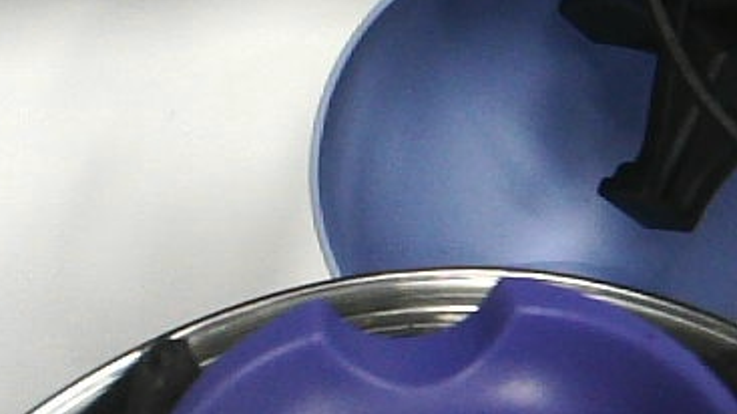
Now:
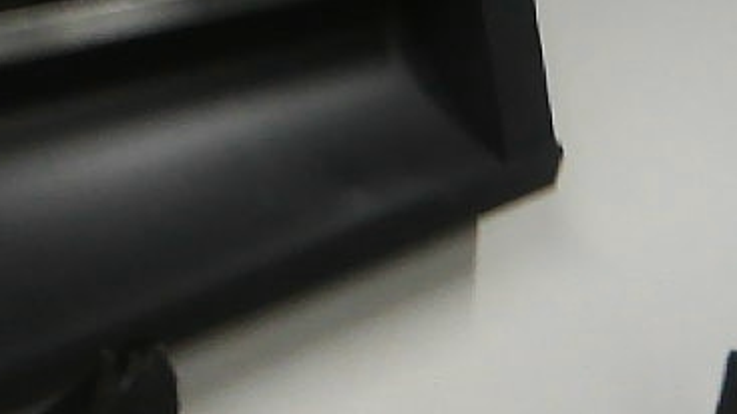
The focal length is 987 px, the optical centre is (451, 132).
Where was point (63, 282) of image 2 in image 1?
out of view
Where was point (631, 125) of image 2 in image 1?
out of view
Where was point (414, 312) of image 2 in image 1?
out of view
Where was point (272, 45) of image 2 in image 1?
out of view
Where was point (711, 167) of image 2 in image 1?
out of view
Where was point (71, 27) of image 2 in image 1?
out of view
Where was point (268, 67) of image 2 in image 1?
out of view
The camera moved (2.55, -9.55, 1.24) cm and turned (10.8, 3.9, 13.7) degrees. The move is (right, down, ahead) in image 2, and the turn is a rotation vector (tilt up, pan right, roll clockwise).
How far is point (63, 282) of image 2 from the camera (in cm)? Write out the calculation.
Match in image 1: out of view, so can't triangulate
Depth ≈ 36.7 cm
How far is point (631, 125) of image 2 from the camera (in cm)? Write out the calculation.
Match in image 1: out of view, so can't triangulate
Depth ≈ 61.7 cm
